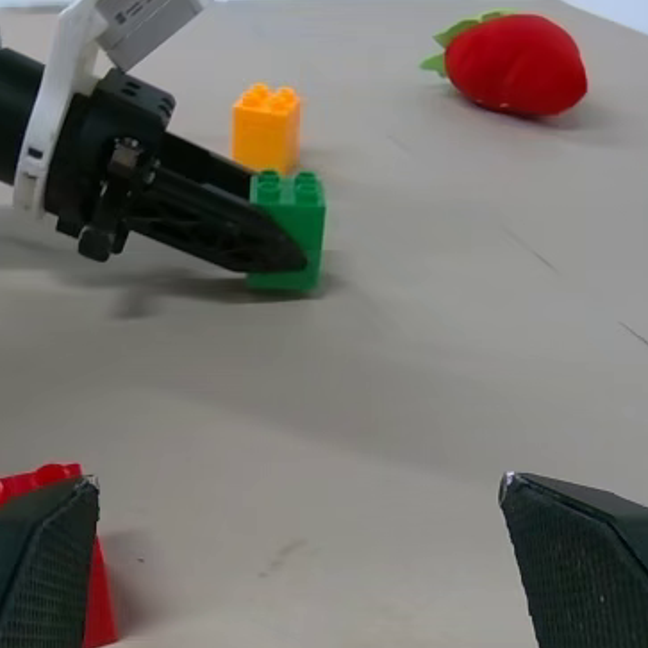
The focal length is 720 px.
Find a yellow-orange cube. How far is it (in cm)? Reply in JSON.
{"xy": [268, 116], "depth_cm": 36.6}
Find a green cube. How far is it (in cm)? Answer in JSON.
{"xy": [291, 199], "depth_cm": 28.8}
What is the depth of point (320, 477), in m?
0.22
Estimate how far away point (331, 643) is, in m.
0.18
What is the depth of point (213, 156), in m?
0.30
